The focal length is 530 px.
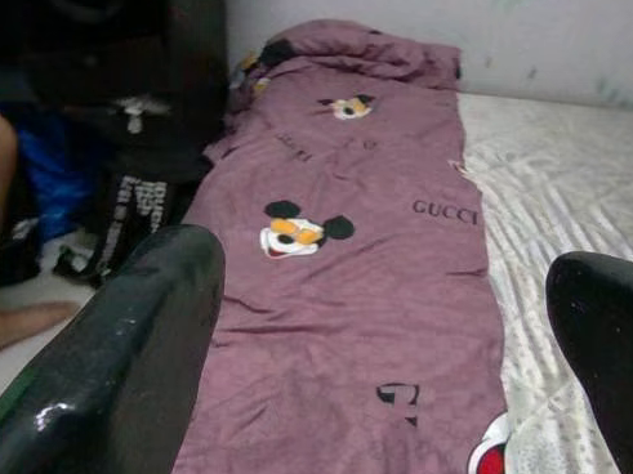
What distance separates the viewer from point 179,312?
0.078 meters

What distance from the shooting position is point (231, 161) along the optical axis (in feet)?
2.932

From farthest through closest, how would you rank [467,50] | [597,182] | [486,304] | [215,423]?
[467,50]
[597,182]
[486,304]
[215,423]

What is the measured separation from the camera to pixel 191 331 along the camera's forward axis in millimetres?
85

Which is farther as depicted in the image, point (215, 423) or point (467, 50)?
point (467, 50)

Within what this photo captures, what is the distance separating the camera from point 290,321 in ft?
1.932

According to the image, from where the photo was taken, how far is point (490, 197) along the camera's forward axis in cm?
87.0

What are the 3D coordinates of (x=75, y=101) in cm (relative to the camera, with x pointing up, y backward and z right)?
(27.0, -107.0, -47.6)

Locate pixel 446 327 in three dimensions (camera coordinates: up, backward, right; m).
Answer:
(-0.102, -0.583, 0.147)

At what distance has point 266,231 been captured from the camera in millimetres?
740

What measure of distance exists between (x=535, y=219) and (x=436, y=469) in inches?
20.62

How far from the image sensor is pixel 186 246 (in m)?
0.090

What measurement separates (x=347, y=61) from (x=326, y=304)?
0.805 m

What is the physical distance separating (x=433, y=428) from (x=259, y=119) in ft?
2.365

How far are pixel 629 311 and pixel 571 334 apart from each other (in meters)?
0.019

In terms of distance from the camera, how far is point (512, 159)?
1003 millimetres

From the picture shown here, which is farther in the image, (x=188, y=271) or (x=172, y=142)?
(x=172, y=142)

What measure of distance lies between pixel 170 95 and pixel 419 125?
501 millimetres

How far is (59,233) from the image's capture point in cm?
132.5

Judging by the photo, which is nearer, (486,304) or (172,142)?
(486,304)

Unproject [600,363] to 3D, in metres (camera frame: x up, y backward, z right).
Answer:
(-0.021, -0.083, 0.047)

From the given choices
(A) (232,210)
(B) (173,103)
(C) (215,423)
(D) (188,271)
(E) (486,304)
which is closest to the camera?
(D) (188,271)

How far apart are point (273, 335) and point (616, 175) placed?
76.6 cm
